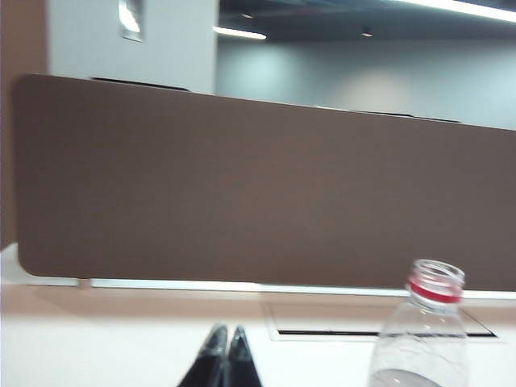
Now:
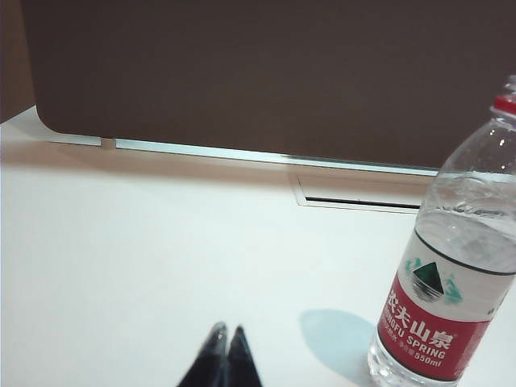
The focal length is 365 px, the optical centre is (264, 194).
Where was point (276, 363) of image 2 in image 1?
out of view
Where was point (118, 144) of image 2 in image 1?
[93, 283]
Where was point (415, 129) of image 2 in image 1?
[374, 254]
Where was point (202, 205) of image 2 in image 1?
[175, 349]
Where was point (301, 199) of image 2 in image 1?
[274, 333]
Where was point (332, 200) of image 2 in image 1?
[303, 331]
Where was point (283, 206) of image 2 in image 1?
[255, 343]
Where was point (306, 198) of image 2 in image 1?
[279, 332]
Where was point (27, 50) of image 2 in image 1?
[14, 203]
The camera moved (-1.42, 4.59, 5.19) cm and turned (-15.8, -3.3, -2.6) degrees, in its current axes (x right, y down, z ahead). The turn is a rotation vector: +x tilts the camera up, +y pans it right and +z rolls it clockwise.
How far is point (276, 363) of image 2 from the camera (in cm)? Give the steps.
In image 1: out of view, so can't triangulate
Depth by eye ~ 28.8 cm
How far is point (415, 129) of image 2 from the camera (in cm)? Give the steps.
In image 1: (374, 254)
Lens distortion: small
With the camera's turn undone = (374, 254) rotated by (15.8, 3.3, 2.6) degrees = (396, 158)
Parallax in y = 158 - 129 = 29 px
Pixels from centre = 158 - 194 = -36 px
Depth = (focal length * move down - pixels from centre * move ahead) / parallax = (365 * 4.59 - (-36) * 5.19) / 29 = (1675.35 - (-186.84)) / 29 = 1862.19 / 29 = 64.2 cm
